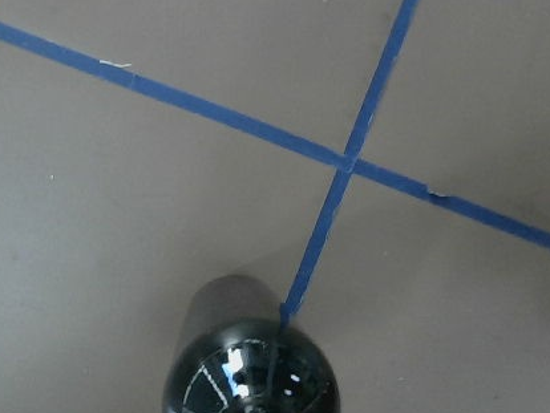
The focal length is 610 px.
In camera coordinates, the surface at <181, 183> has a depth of 38.2 cm.
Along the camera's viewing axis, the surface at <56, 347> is 37.7 cm out.
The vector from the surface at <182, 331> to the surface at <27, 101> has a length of 16.8 cm.
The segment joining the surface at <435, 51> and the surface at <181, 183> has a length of 17.8 cm.
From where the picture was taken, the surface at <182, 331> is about 37.1 cm away.
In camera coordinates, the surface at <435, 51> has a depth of 39.6 cm.
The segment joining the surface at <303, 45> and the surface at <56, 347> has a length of 24.3 cm.
